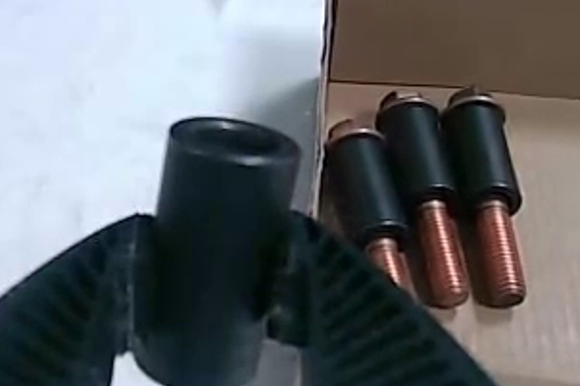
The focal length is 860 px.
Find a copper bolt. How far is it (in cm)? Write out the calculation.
Pixel: (494, 223)
Edges: (490, 200), (510, 306)
Size in the image = sqrt((510 - 490)^2 + (306 - 200)^2) = 108 px
Actual size ≈ 3.0 cm
Depth = focal length * actual size / size in the image = 860 * 3.0 / 108 = 23.9 cm
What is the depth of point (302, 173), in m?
0.270
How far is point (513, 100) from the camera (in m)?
0.295
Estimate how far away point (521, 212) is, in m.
0.259
